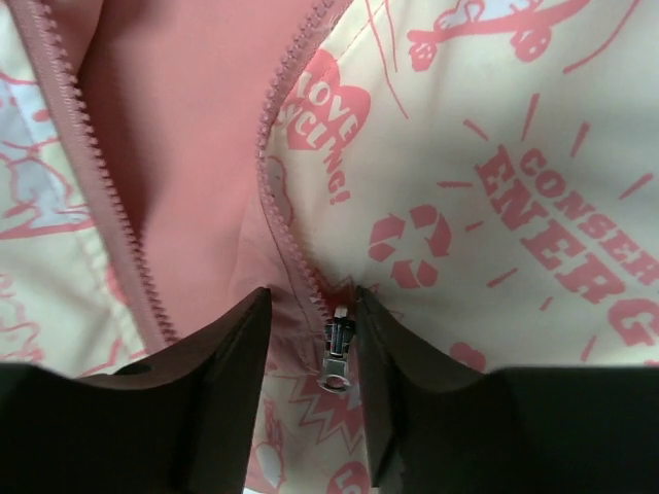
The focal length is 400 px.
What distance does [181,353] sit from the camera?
0.285 feet

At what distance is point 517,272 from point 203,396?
0.089 m

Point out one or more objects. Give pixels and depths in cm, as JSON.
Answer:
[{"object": "metal zipper slider", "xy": [338, 355], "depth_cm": 13.5}, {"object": "pink zipper teeth", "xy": [264, 156], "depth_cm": 13.6}]

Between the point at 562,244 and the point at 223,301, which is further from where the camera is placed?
the point at 223,301

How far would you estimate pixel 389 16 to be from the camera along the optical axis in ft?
0.373

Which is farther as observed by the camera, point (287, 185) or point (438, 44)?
point (287, 185)

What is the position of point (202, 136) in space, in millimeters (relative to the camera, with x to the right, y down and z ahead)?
(-44, -42, 145)

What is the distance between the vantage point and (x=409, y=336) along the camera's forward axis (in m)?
0.100

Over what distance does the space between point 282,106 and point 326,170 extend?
0.026 m

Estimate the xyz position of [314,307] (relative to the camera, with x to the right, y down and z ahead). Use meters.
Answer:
(-0.004, 0.019, 0.141)

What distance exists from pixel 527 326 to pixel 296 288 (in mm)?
73

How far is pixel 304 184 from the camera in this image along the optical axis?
0.136 m

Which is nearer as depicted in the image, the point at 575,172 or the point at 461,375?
the point at 461,375

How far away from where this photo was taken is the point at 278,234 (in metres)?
0.135

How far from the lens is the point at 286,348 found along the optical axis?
0.151 m

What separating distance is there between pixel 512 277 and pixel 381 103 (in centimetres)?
6.3

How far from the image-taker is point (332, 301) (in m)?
0.141

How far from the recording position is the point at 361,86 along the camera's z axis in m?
0.122
